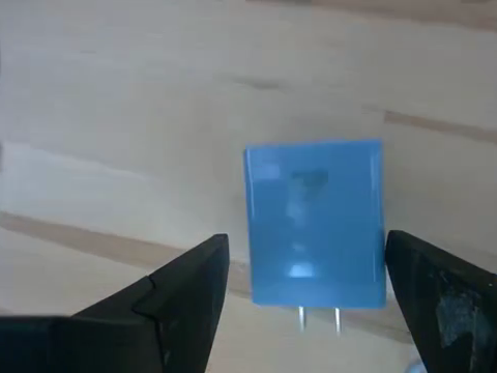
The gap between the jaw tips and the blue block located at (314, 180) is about 2.5 centimeters.
